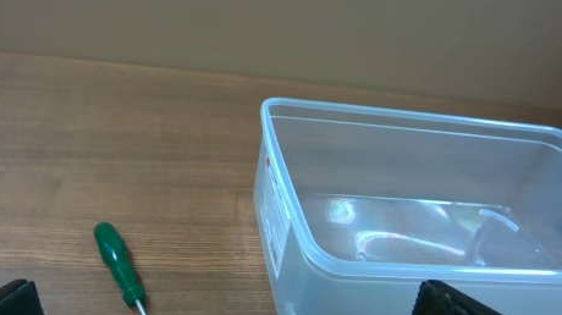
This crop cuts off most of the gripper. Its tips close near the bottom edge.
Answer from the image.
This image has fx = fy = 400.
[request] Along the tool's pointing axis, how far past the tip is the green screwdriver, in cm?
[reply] 15.3
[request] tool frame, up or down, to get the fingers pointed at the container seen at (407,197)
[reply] down
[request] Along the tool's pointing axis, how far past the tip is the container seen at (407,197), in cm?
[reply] 27.5
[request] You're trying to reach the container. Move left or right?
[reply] right
